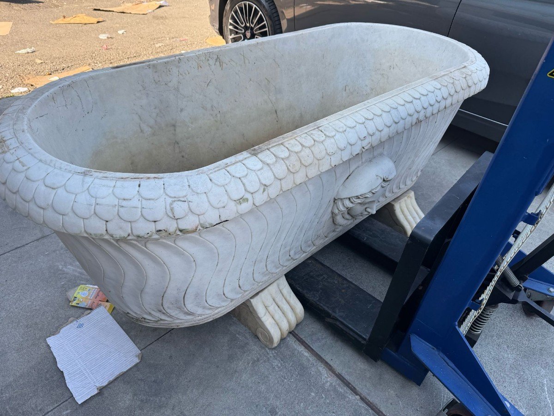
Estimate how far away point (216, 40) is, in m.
4.27
